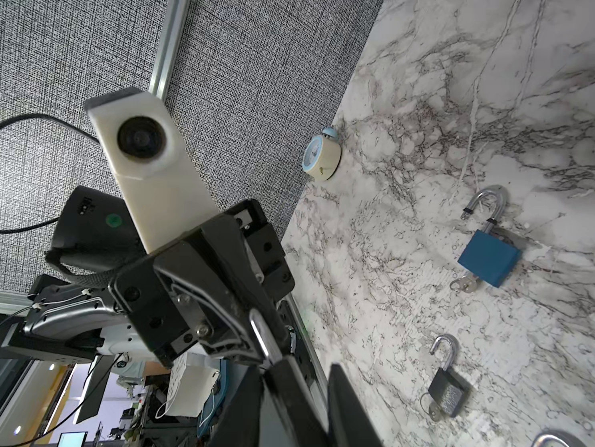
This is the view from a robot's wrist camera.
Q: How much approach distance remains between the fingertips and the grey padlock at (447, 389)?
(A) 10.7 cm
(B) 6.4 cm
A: (A) 10.7 cm
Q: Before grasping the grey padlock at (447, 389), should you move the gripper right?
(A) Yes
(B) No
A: (A) Yes
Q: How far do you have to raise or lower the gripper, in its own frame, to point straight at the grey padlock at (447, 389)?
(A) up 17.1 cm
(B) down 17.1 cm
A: (B) down 17.1 cm
